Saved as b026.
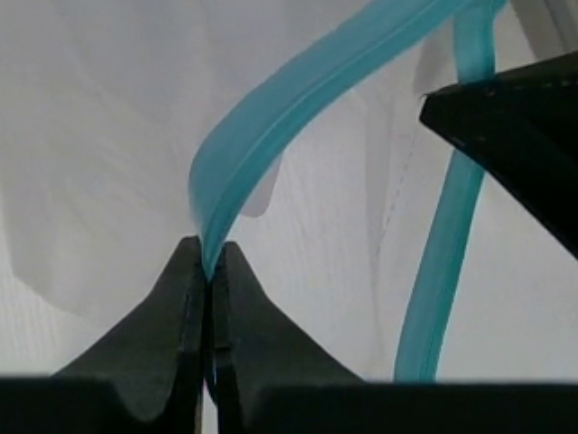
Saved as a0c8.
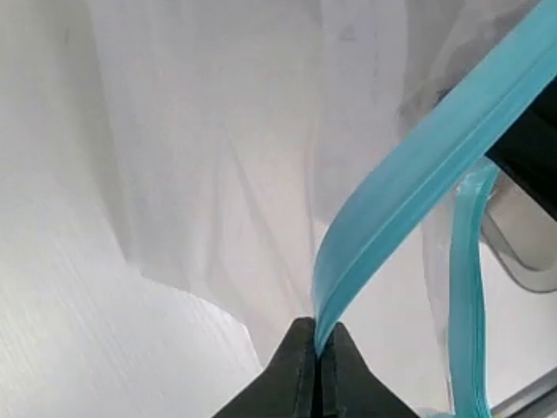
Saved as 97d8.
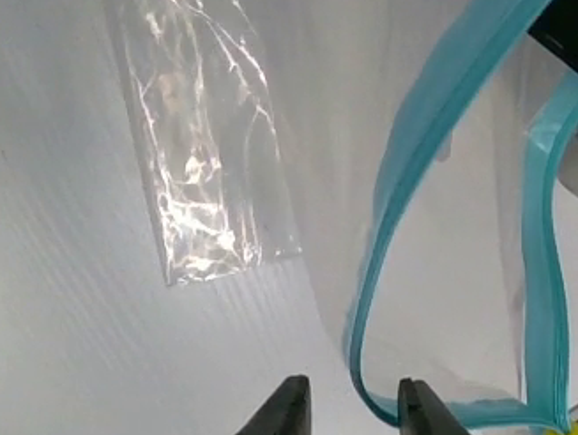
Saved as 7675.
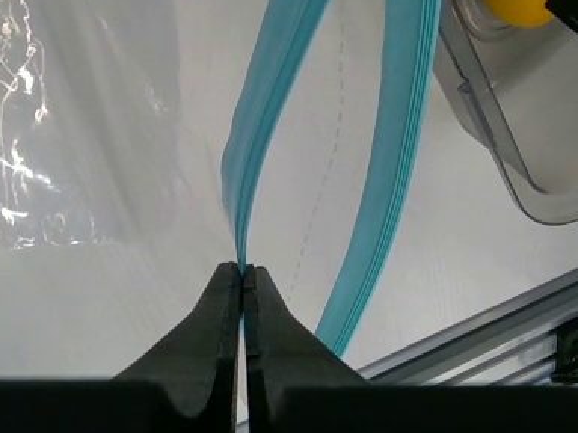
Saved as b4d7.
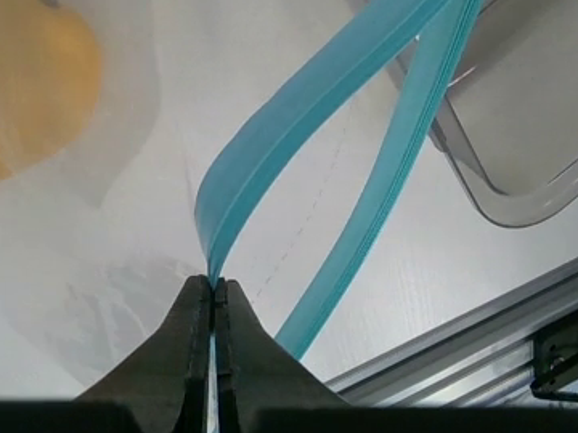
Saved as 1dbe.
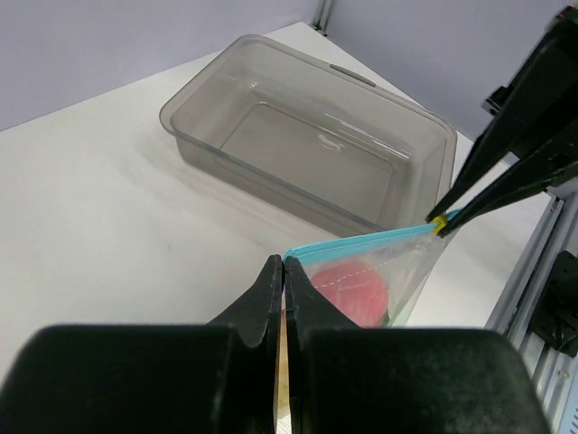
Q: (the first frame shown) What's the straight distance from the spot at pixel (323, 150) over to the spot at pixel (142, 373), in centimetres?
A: ~39.0 centimeters
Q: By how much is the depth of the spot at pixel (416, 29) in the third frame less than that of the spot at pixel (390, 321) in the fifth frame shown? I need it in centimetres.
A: 13.6 centimeters
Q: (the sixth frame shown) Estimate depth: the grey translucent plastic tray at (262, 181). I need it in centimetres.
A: ~48.0 centimeters
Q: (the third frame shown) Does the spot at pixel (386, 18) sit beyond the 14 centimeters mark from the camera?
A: yes
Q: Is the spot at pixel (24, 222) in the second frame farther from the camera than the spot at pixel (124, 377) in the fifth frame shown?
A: yes
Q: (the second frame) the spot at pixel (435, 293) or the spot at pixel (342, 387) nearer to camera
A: the spot at pixel (342, 387)
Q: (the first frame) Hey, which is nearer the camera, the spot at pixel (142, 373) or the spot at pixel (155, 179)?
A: the spot at pixel (142, 373)
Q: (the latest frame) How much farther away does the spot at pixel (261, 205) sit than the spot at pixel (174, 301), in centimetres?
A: ~11.1 centimeters
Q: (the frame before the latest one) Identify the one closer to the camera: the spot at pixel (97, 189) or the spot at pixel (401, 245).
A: the spot at pixel (97, 189)
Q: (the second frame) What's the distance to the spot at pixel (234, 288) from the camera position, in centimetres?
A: ~43.1 centimeters
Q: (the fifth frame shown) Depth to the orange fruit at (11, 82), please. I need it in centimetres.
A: ~27.9 centimeters
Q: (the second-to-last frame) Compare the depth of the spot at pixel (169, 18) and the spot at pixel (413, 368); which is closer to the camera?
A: the spot at pixel (169, 18)
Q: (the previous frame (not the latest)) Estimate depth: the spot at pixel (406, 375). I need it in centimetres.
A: ~48.5 centimeters
